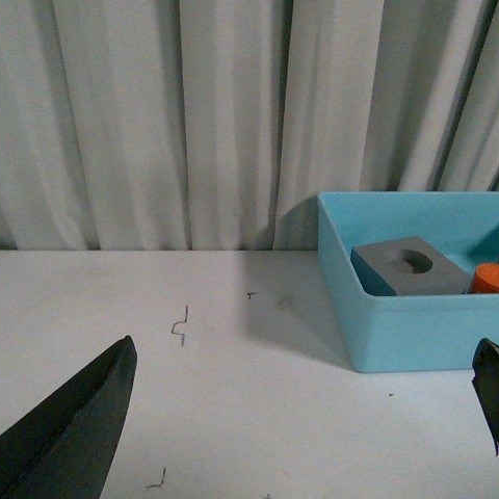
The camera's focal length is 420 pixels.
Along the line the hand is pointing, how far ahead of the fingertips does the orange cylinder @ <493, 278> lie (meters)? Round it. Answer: Around 0.28 m forward.
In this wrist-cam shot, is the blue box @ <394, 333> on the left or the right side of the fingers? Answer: Hmm, right.
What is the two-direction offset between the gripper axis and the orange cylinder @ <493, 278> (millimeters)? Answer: Go 234 mm right and 163 mm down.
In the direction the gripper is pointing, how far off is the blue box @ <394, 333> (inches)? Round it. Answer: Roughly 9 in ahead of the tips.
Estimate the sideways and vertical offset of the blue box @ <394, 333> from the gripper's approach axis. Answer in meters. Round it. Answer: The gripper should go 0.12 m right and 0.18 m down.
